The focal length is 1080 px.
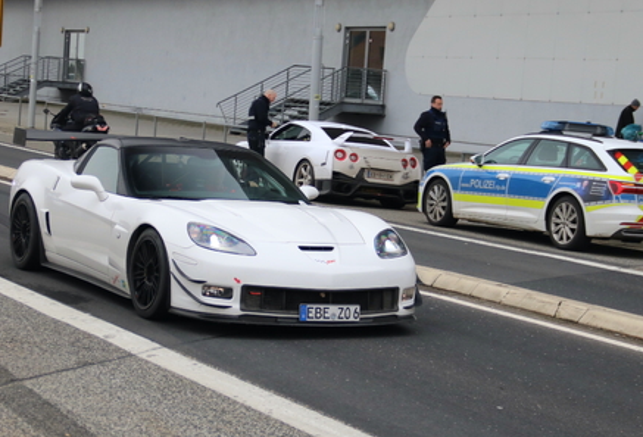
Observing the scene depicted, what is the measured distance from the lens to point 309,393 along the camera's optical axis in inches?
226

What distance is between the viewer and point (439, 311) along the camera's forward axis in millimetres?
8528

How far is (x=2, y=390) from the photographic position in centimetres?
548

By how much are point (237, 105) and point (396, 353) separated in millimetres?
30194

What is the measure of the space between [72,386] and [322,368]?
148 cm

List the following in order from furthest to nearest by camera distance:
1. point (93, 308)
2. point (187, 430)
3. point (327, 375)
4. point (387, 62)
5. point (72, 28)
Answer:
point (72, 28)
point (387, 62)
point (93, 308)
point (327, 375)
point (187, 430)

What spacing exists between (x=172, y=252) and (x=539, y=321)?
9.97ft

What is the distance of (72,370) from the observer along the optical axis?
5949 mm

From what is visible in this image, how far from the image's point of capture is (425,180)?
16.6 meters

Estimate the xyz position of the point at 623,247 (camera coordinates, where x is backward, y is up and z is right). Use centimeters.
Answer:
(-1507, -40, 417)

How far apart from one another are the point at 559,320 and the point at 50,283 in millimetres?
4038

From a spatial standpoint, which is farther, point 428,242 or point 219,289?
point 428,242

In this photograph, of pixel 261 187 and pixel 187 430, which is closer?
pixel 187 430

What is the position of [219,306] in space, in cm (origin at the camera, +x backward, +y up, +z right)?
(-687, -56, -65)

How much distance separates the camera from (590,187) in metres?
13.8

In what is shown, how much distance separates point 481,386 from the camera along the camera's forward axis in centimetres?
623

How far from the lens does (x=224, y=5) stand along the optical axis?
124ft

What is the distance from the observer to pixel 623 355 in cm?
737

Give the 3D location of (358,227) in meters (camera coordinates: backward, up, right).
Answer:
(-7.66, -0.06, 0.26)

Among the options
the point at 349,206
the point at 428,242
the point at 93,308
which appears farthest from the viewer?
the point at 349,206

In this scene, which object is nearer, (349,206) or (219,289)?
(219,289)

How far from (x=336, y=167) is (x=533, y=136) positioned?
169 inches

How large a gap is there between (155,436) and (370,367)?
187 centimetres
